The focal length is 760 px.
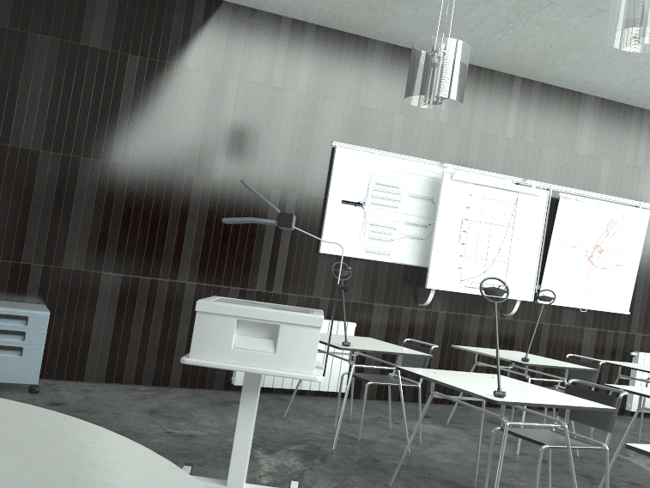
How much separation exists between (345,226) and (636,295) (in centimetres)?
351

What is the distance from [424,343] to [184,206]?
7.34 ft

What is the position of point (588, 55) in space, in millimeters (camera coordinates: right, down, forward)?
(2454, -1758, 7231)

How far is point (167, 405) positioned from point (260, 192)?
1976 mm

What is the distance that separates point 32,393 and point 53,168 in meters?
1.72

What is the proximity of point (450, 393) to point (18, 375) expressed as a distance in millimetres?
3992

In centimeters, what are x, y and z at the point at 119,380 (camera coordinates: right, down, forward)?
(-165, 110, 607)

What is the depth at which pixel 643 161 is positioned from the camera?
824 cm

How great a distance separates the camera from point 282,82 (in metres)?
6.59

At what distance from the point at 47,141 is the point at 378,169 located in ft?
9.38

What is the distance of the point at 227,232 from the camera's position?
639 cm

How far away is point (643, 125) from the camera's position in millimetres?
8236

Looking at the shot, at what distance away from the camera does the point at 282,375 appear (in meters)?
3.25

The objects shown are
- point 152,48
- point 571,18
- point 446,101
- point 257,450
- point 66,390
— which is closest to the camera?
point 257,450

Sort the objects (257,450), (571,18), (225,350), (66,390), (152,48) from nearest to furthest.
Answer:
(225,350) → (257,450) → (66,390) → (152,48) → (571,18)

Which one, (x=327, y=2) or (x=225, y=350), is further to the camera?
(x=327, y=2)

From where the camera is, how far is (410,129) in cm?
710

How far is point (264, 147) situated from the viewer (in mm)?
6509

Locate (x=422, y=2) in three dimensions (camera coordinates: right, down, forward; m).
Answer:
(0.82, -2.03, 6.44)

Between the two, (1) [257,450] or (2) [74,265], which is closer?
(1) [257,450]

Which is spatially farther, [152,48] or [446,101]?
[152,48]

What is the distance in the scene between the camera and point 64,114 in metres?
5.84

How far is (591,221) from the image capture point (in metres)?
7.77
